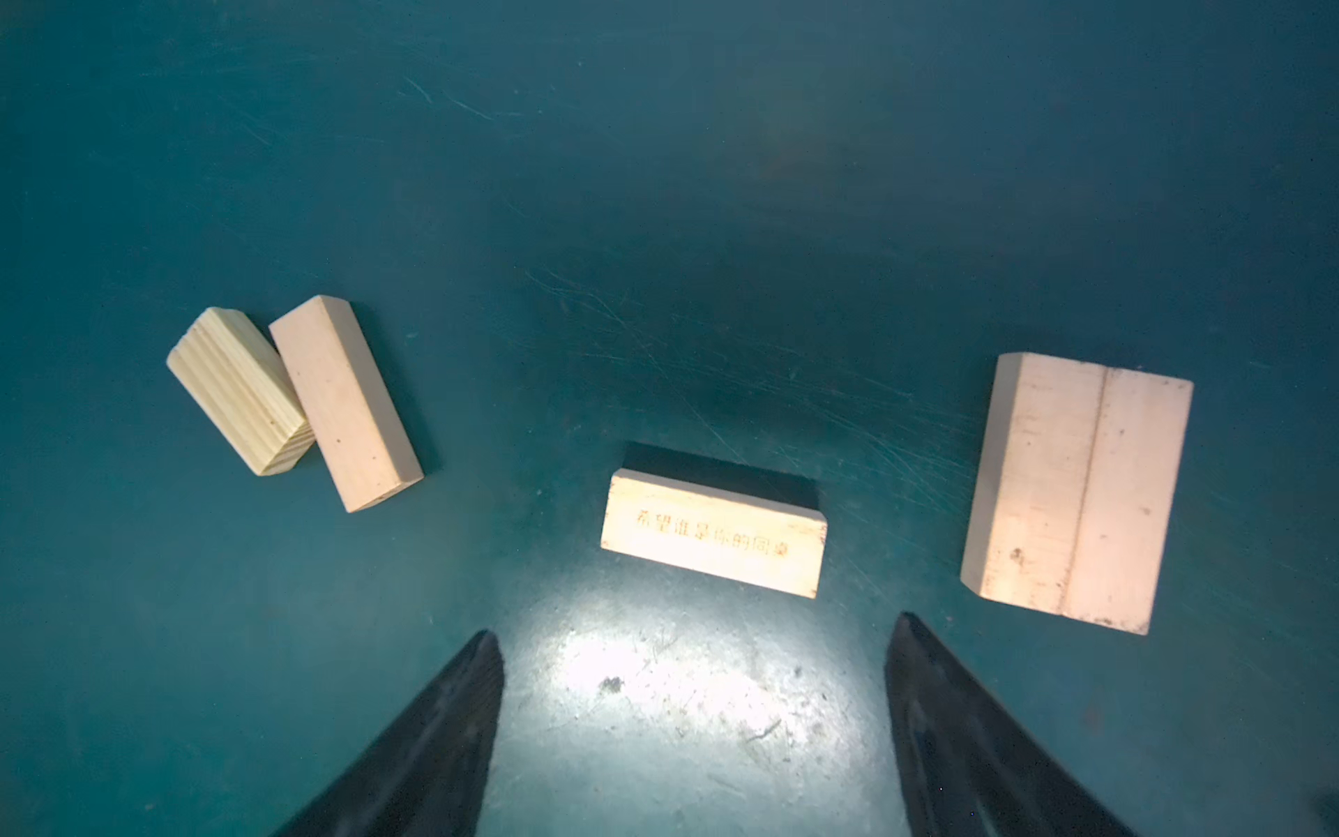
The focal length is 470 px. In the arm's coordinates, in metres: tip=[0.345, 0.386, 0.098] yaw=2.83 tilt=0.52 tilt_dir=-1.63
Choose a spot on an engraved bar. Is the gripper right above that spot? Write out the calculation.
Engraved bar: at (713, 539)
Going straight down, the gripper lands at: (695, 550)
Offset right in the image ≈ 0.007 m
Offset up in the image ≈ 0.003 m
Image right, in the arm's axes = (cos(yaw), sin(yaw)) = (cos(2.83), sin(2.83)) = (-0.952, 0.307)
Image up, in the arm's axes = (-sin(yaw), cos(yaw)) = (-0.307, -0.952)
Move = offset right × image right + offset up × image up = 0.007 × (-0.952, 0.307) + 0.003 × (-0.307, -0.952) = (-0.008, -0.001) m
Goal = tip + move = (0.345, 0.386) + (-0.008, -0.001) = (0.337, 0.385) m
Length of the move = √((-0.008)² + (-0.001)²) = 0.008 m
Lined up (within 0.02 m)? 0.008 < 0.02, so yes
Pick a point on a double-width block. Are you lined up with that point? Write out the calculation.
Double-width block: at (1076, 492)
Going straight down, the gripper lands at: (695, 550)
Offset right in the image ≈ 0.120 m
Offset up in the image ≈ 0.020 m
Image right, in the arm's axes = (cos(yaw), sin(yaw)) = (cos(2.83), sin(2.83)) = (-0.952, 0.307)
Image up, in the arm's axes = (-sin(yaw), cos(yaw)) = (-0.307, -0.952)
Move = offset right × image right + offset up × image up = 0.120 × (-0.952, 0.307) + 0.020 × (-0.307, -0.952) = (-0.120, 0.018) m
Goal = tip + move = (0.345, 0.386) + (-0.120, 0.018) = (0.225, 0.404) m
Length of the move = √((-0.120)² + 0.018²) = 0.121 m
Lined up (within 0.02 m)? 0.121 ≥ 0.02, so no
